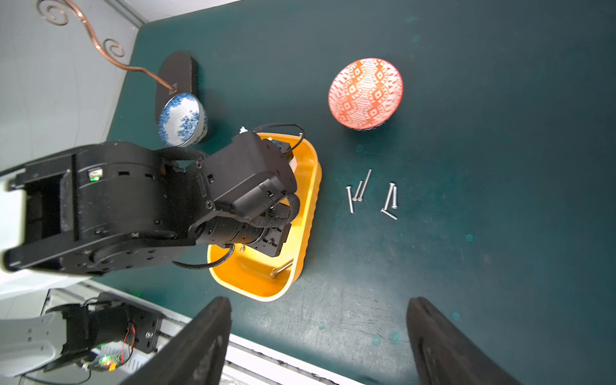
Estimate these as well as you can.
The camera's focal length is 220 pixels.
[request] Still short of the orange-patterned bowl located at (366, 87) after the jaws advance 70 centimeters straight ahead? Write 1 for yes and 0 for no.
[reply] 0
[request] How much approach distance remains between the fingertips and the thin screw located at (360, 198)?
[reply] ~25.9 centimeters.
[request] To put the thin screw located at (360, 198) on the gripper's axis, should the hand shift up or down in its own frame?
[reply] Down.
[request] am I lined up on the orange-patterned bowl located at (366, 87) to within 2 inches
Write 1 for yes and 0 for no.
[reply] 0
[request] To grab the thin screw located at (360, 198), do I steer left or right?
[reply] Right.
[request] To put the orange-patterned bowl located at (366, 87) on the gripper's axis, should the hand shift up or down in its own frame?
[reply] Up.
